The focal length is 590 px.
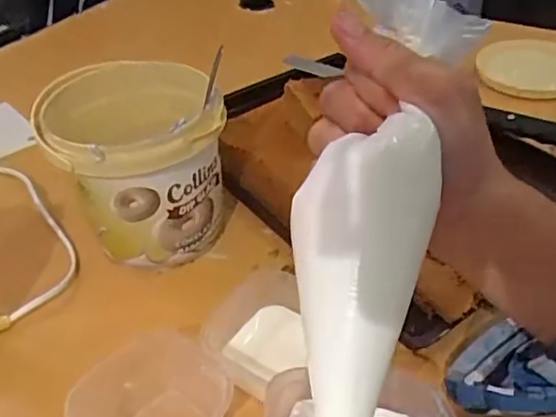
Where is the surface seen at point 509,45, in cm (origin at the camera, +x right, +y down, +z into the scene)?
(28.2, -19.9, 70.1)

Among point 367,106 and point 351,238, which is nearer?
point 351,238

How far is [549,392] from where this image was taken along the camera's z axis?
30.1 centimetres

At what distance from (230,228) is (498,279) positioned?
26.7 centimetres

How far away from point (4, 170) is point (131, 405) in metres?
0.306

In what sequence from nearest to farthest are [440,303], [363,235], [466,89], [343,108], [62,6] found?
[363,235]
[466,89]
[343,108]
[440,303]
[62,6]

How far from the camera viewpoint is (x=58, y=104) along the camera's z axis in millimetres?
472

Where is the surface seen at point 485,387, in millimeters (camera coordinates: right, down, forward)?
(115, 99, 323)

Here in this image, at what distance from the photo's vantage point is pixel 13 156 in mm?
597

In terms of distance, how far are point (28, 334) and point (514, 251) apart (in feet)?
1.116

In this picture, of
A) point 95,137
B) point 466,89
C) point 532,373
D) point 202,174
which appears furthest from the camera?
point 95,137

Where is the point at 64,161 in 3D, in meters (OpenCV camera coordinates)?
(-0.141, -0.032, 0.401)

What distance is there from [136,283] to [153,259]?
0.079 feet

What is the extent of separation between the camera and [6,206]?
562mm

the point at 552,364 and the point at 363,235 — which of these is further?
the point at 552,364

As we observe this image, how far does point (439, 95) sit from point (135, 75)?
0.300 m

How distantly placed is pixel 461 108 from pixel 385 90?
0.033 m

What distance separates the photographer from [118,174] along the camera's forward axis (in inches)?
15.64

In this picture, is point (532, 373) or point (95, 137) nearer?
point (532, 373)

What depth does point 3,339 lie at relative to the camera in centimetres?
43.3

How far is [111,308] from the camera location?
44.7 centimetres

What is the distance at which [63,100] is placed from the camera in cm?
47.0

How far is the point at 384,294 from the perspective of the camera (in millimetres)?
223
